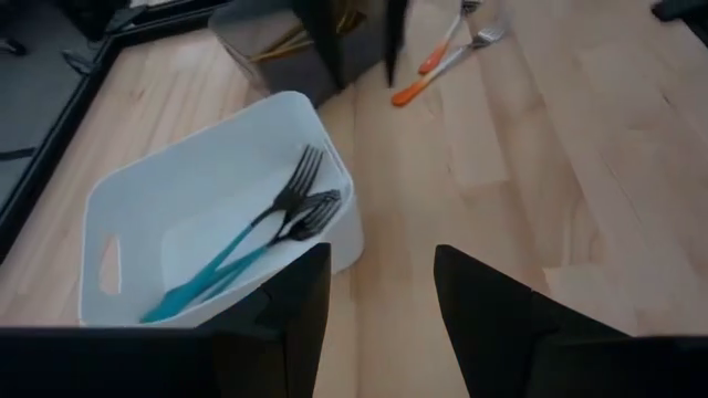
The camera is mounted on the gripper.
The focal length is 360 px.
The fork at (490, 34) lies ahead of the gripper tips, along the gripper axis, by 34.2cm.
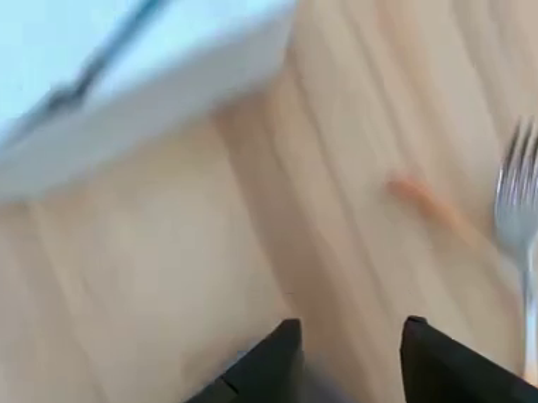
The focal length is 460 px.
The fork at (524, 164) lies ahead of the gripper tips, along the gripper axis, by 16.2cm.
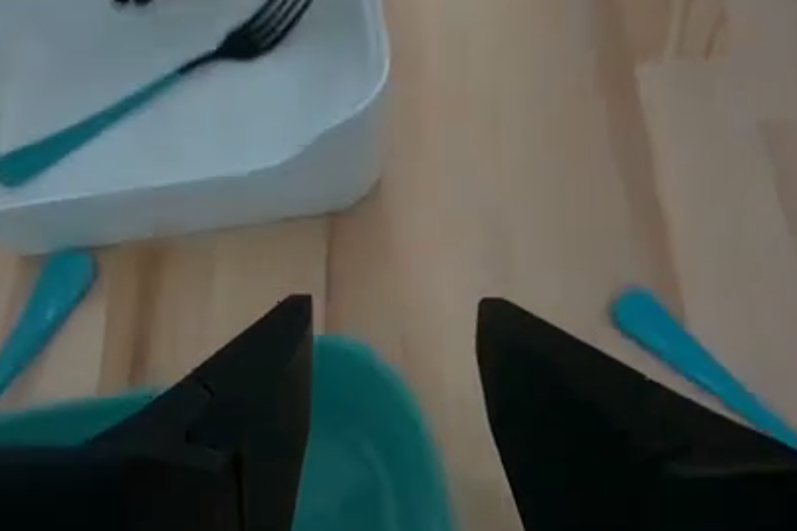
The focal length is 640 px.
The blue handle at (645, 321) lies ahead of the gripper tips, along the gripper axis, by 11.8cm.
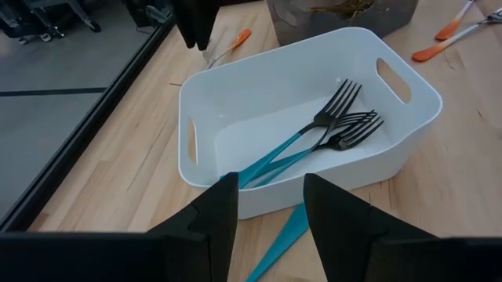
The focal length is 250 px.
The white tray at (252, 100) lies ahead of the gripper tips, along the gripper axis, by 19.9cm.
